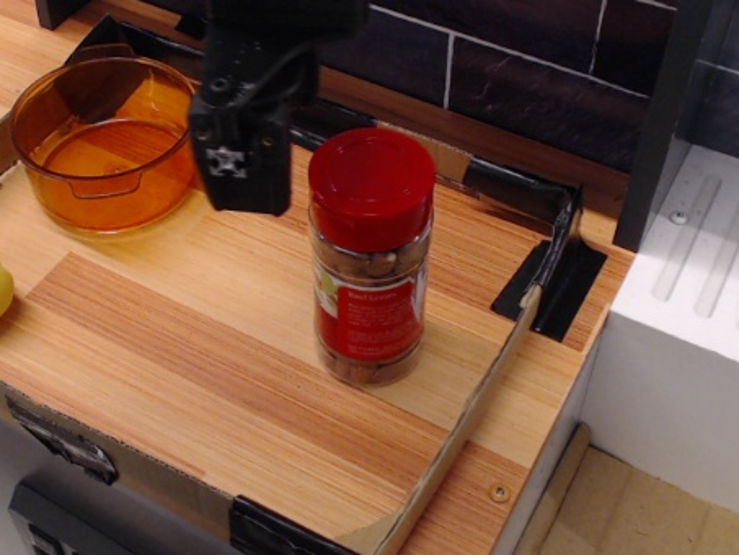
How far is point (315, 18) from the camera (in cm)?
28.9
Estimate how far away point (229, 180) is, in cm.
31.8
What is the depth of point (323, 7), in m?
0.286
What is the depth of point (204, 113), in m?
0.288
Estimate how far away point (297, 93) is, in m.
0.366
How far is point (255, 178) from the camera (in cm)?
31.6
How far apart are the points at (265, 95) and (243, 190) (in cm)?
3.2
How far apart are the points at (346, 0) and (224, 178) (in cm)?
7.2
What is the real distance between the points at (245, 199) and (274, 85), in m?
0.059
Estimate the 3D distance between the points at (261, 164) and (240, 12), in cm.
4.5
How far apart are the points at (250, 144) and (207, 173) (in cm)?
2.1
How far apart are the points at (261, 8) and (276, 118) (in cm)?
3.2
